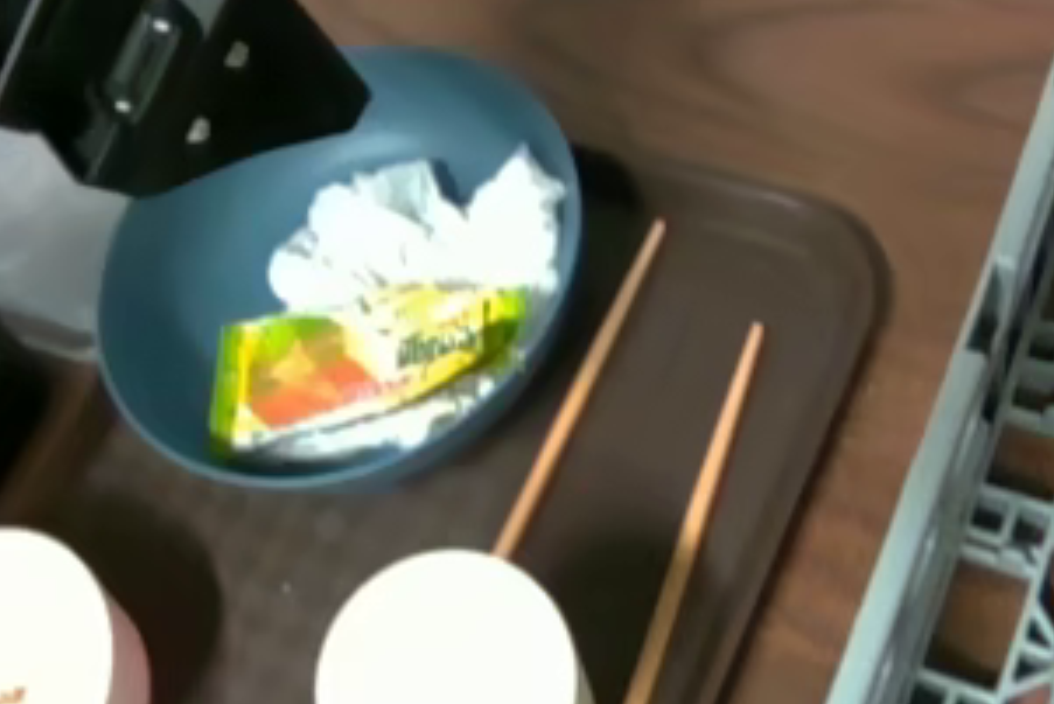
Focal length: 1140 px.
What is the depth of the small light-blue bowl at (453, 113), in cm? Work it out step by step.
True size ≈ 19.9 cm
Edge pixels: (145, 434), (564, 141)
Size in the image = √((564 − 145)² + (434 − 141)²) = 511 px
Depth = focal length × true size / size in the image = 1140 × 19.9 / 511 = 44.4 cm
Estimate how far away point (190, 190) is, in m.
0.486
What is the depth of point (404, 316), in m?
0.436
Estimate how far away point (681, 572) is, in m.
0.403
